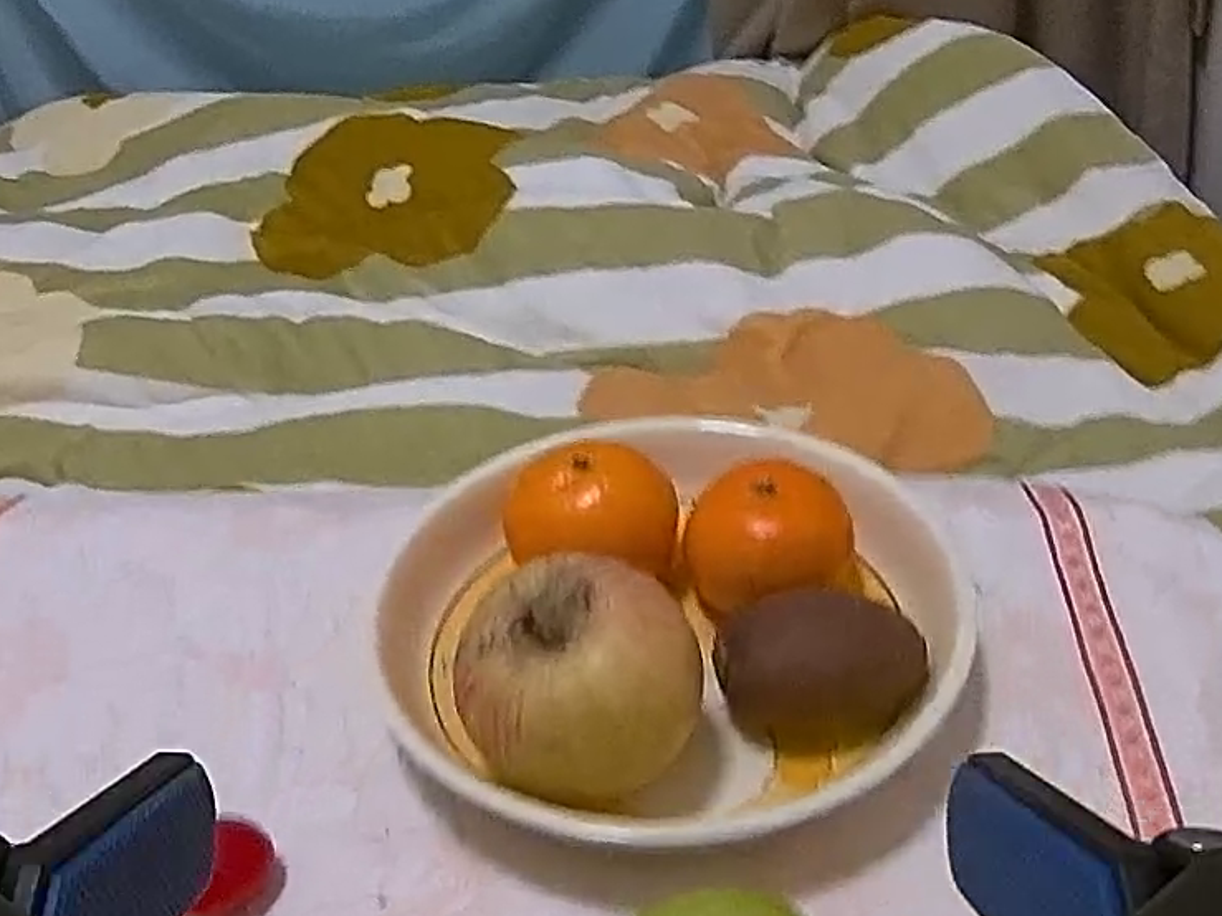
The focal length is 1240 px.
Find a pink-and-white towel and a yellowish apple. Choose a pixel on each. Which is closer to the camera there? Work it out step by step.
Pink-and-white towel: at (258, 652), depth ~ 44.0 cm
Yellowish apple: at (581, 680), depth ~ 33.0 cm
Compare the depths: 33.0 < 44.0
Closer to the camera: yellowish apple
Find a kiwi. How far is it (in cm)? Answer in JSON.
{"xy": [824, 668], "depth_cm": 36.3}
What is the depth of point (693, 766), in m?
0.373
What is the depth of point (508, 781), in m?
0.343
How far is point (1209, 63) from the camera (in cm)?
132.2
